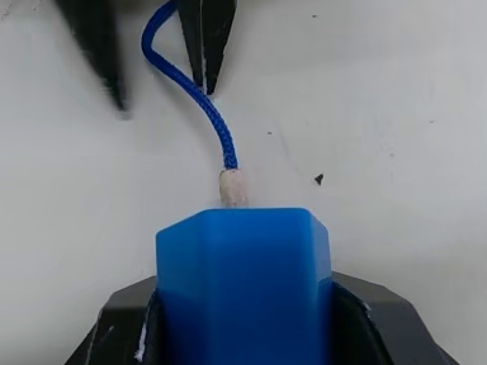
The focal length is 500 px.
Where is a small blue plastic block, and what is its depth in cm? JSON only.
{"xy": [242, 273], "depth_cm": 7.8}
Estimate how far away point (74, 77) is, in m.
0.114
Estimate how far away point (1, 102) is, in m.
0.112
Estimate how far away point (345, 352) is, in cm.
7.9
